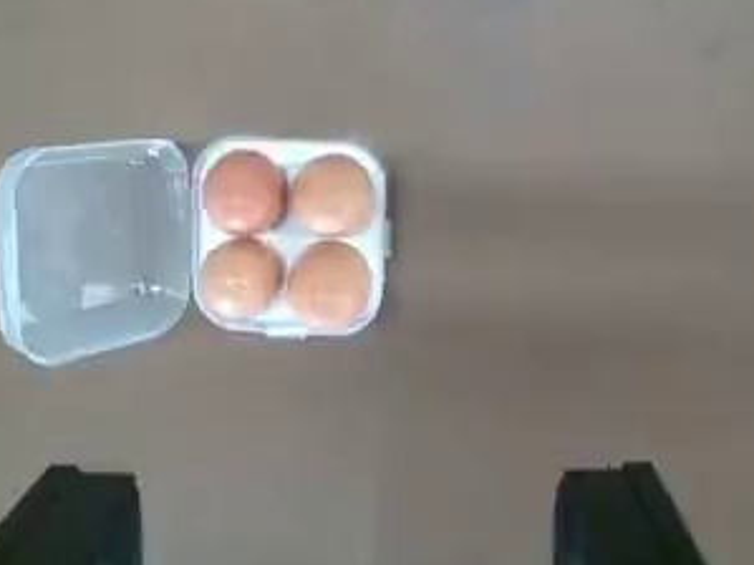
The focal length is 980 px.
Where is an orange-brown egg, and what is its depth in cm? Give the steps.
Position in the image: (334, 283)
Opposite edges: (300, 317), (362, 255)
Apparent size = sqrt((362 - 300)^2 + (317 - 255)^2) = 88 px
Real size: about 4.5 cm
Distance from the camera = focal length * real size / apparent size = 980 * 4.5 / 88 = 50.1 cm
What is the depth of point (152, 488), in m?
0.57
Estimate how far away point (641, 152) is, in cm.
52.3
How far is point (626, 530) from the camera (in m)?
0.11
